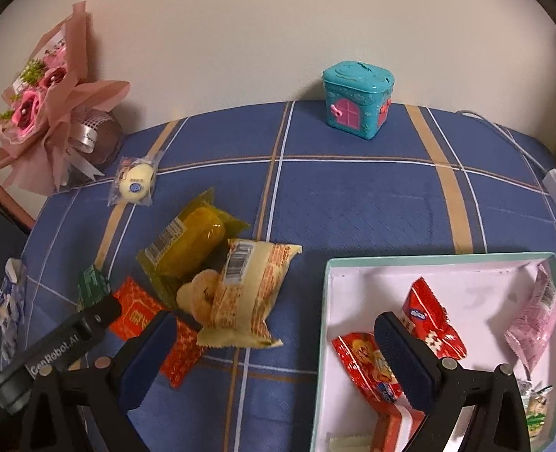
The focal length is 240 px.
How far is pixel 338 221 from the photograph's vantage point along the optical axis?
22.6 centimetres

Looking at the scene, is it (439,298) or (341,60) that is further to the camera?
(341,60)

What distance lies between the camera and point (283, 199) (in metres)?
0.25

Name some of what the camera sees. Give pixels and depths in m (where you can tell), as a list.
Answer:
- cream bun packet (250, 291): 0.163 m
- red packet (142, 318): 0.188 m
- teal house-shaped tin (356, 100): 0.245 m
- white box (463, 276): 0.172 m
- pink bouquet (50, 113)
- white cable (524, 152)

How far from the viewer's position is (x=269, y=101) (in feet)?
1.23

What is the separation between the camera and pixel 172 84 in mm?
350

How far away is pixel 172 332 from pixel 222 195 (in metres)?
0.20

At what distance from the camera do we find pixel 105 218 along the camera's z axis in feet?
0.98

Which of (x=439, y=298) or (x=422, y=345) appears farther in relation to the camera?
(x=439, y=298)

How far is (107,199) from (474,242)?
51.4 cm

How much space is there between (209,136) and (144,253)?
0.21 meters

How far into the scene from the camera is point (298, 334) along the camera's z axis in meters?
0.18

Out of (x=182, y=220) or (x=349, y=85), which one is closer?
(x=182, y=220)

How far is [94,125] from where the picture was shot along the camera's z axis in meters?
0.27

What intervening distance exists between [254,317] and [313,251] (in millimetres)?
87

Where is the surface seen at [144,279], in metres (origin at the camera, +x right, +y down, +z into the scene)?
(-0.147, 0.058, 0.229)

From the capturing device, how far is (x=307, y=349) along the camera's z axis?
171 mm

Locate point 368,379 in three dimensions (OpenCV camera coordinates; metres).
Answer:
(0.067, 0.110, 0.138)
